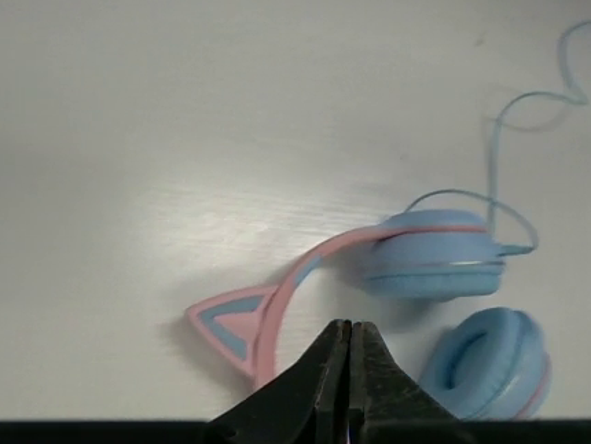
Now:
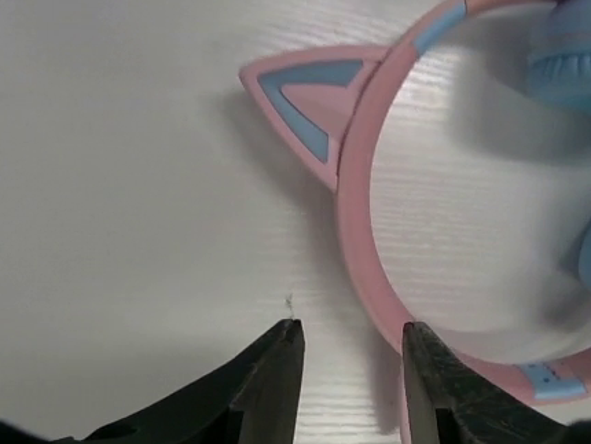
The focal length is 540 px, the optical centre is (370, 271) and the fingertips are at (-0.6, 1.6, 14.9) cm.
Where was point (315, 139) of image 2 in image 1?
[238, 346]
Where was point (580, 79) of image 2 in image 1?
[395, 289]
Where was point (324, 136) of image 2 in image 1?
[243, 343]
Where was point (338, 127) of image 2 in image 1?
[252, 336]
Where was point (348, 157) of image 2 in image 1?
[260, 354]
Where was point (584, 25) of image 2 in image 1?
[390, 260]
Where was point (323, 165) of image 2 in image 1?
[244, 361]
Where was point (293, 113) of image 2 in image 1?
[222, 332]
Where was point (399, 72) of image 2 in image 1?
[286, 297]
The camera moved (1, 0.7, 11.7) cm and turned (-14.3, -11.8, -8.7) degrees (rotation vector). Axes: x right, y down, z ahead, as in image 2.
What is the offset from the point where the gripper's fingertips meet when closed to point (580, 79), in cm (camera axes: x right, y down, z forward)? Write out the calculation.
In image 1: (395, 289)
Lens distortion: small
Corrected for the turn = (395, 289) rotated by (14.3, 11.8, 8.7) degrees = (519, 163)
Disparity in y = 163 - 79 = 84 px
Pixels from centre = 163 - 271 = -108 px
Depth = (focal length · move down - pixels from centre · move ahead) / disparity = (540 · 0.7 - (-108) · 11.7) / 84 = (378 - (-1263.6)) / 84 = 1641.6 / 84 = 19.5 cm
Right of the camera = (x - centre x) · depth / focal length = (580 - 370) · 19.5 / 540 = 7.6 cm
Down from the camera = (y - centre y) · depth / focal length = (79 - 271) · 19.5 / 540 = -6.9 cm
From the fingertips = (right, down, depth) - fingertips = (7.6, -6.9, 19.5) - (-0.6, 1.6, 14.9) = (8.2, -8.5, 4.6) cm
Between the fingers? no
